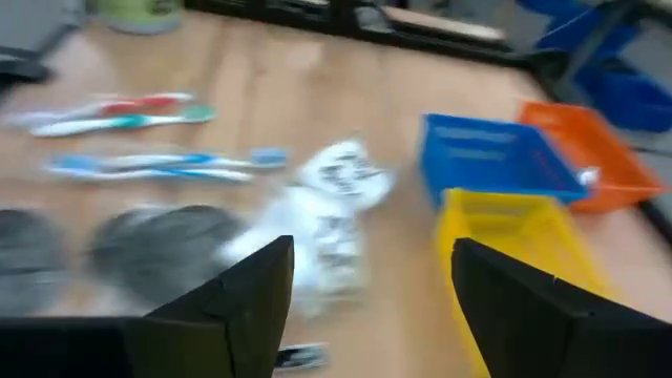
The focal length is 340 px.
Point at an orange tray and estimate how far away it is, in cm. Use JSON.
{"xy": [572, 124], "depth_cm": 46.7}
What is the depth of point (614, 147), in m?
0.43
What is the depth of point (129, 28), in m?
0.44
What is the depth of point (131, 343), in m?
0.04
